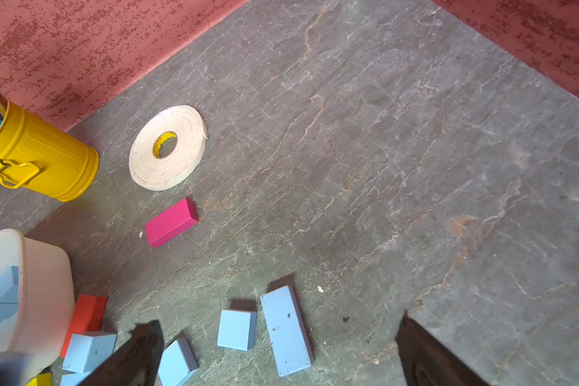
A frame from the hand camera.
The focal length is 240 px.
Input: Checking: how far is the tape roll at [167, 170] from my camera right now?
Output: It's roughly 31.8 cm from the lens.
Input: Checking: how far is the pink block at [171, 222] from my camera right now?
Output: It's roughly 28.1 cm from the lens.
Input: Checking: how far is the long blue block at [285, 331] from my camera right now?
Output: It's roughly 20.3 cm from the lens.
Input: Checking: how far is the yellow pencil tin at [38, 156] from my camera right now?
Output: It's roughly 31.0 cm from the lens.
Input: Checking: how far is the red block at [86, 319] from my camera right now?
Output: It's roughly 27.1 cm from the lens.
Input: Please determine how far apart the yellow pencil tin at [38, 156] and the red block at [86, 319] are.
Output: Looks like 20.4 cm.
